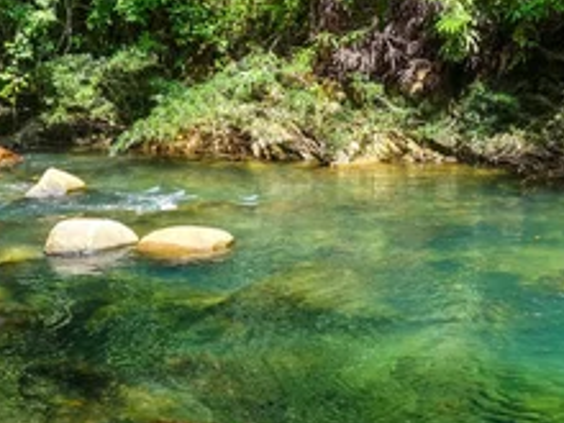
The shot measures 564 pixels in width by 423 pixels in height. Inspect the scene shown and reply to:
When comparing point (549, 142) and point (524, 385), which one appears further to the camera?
point (549, 142)

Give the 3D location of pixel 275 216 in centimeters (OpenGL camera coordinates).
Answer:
(-9, -5, -1141)

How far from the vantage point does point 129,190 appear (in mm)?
12827

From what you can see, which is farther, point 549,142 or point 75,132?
point 75,132

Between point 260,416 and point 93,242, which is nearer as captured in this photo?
point 260,416

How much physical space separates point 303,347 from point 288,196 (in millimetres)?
5659

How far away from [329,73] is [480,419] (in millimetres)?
10795

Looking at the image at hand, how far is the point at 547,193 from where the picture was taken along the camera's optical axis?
1287 centimetres

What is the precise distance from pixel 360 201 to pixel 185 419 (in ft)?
22.5

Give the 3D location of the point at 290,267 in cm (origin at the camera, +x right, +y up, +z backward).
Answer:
(7, -50, -921)

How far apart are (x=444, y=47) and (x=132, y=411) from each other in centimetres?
1038

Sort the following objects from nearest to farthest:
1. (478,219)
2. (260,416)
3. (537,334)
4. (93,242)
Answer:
(260,416), (537,334), (93,242), (478,219)

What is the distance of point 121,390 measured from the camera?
6139 millimetres

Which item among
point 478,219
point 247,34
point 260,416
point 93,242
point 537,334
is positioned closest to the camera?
point 260,416

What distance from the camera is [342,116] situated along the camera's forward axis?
15.5 meters

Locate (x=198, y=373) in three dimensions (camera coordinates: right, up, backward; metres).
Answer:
(-0.55, -1.04, -6.55)

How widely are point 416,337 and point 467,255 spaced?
8.26 feet

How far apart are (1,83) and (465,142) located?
25.9ft

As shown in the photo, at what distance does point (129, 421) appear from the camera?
5.66 meters

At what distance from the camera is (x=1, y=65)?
1720 centimetres

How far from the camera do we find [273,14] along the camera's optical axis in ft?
54.0

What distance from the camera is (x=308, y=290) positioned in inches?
335

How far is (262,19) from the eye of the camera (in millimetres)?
16761
